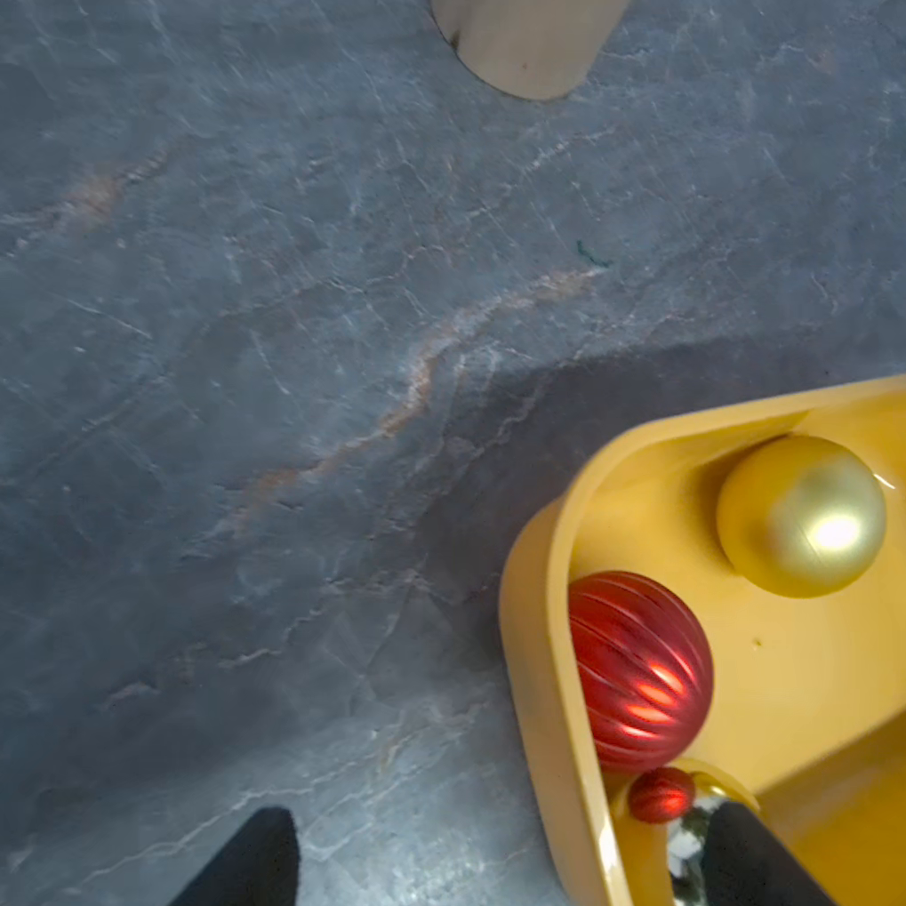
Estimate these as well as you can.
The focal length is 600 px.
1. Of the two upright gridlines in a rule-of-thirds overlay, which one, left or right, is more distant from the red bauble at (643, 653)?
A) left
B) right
A
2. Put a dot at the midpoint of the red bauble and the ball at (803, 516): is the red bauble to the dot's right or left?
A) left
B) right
A
